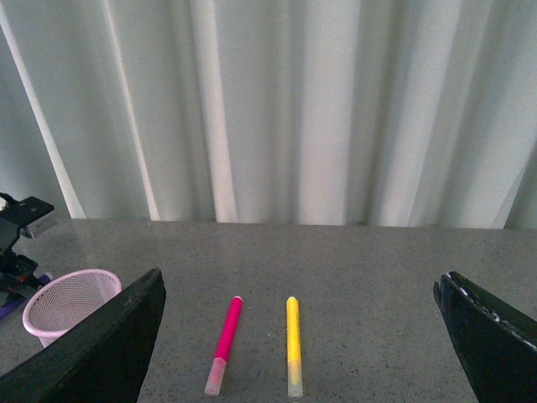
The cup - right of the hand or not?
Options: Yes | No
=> No
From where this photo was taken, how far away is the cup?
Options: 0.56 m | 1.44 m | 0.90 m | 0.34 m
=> 0.34 m
